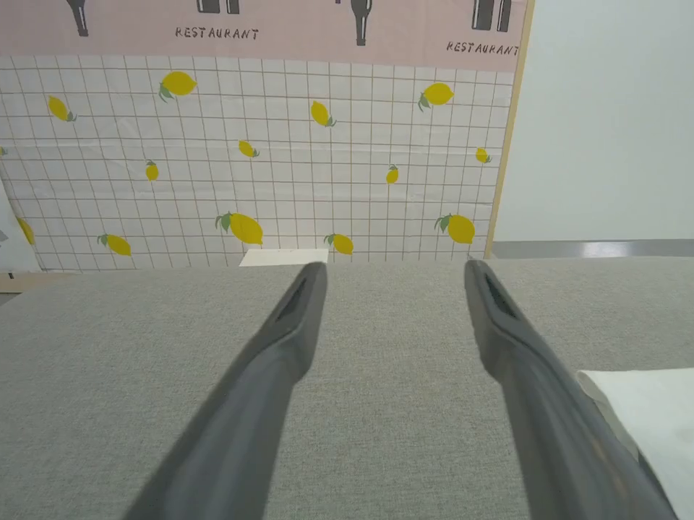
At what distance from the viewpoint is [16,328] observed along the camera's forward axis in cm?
39.7

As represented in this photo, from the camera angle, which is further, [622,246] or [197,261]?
[622,246]

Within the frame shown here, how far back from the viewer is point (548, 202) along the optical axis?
1.13 metres

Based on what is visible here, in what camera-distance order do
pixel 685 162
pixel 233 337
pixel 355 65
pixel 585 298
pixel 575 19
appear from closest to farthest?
pixel 233 337
pixel 585 298
pixel 355 65
pixel 575 19
pixel 685 162

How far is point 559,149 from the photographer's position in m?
1.05

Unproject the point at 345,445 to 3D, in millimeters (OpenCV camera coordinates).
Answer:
(-1, 129, 251)

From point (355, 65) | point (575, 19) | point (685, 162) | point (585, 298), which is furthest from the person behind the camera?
point (685, 162)

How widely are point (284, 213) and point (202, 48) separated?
0.42 metres

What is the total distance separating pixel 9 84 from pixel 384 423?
3.609 feet

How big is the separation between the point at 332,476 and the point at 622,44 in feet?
4.25

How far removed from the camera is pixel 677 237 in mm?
1195

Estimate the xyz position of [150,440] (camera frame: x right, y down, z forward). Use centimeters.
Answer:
(-13.8, 12.7, 26.2)

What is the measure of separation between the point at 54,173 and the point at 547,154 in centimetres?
137.6

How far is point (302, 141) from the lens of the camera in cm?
88.4

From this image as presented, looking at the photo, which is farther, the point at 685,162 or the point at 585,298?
the point at 685,162

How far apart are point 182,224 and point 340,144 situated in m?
0.48

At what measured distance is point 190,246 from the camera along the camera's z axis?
3.368 feet

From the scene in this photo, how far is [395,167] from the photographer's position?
91.2 cm

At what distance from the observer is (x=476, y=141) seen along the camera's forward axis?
87.8 cm

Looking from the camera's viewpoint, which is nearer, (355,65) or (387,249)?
(355,65)

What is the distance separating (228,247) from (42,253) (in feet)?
1.69

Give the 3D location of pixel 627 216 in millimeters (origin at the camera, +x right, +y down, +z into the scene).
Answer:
(997, -155, 1157)

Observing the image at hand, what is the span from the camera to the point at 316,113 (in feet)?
2.80
